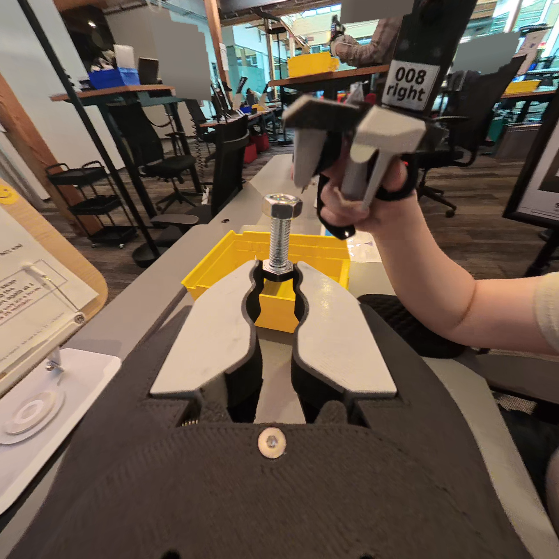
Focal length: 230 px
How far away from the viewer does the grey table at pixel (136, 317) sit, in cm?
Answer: Depth: 52.2 cm.
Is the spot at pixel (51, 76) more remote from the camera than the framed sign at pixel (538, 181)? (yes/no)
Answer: Yes.
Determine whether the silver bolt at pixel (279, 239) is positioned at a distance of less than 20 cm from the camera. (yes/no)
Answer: Yes.
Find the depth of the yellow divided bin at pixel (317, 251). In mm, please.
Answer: The depth is 542 mm.
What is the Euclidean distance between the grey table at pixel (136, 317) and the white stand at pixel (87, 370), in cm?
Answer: That's roughly 12.9 cm.
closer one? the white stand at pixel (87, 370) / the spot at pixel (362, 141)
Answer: Pretty sure it's the spot at pixel (362, 141).
